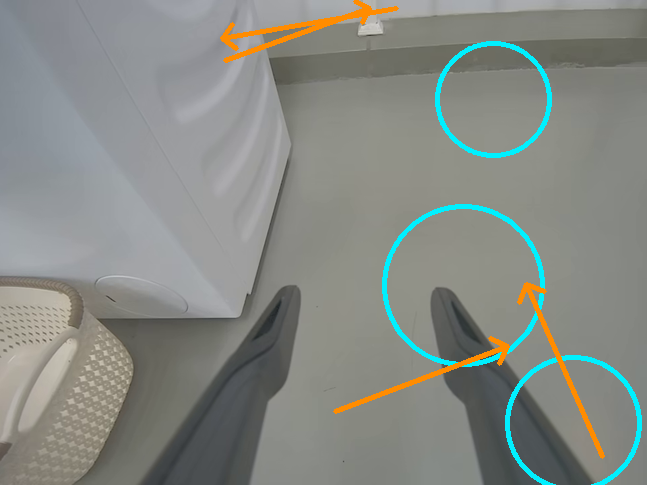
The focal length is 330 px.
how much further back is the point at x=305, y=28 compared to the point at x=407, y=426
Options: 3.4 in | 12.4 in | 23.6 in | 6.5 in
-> 23.6 in
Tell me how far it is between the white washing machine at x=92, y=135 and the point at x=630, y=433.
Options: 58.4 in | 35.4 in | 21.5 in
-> 21.5 in
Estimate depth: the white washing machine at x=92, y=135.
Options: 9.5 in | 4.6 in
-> 9.5 in
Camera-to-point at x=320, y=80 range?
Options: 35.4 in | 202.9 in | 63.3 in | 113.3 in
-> 35.4 in
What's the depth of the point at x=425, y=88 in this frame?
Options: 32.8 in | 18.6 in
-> 32.8 in
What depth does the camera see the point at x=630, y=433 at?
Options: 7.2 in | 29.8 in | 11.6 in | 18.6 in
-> 11.6 in
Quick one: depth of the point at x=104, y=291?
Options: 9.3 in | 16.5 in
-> 16.5 in
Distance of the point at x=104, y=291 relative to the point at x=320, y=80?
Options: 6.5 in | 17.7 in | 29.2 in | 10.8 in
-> 29.2 in
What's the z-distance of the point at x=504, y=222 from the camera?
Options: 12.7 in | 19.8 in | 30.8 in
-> 19.8 in
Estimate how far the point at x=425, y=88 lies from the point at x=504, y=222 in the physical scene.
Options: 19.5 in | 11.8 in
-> 19.5 in
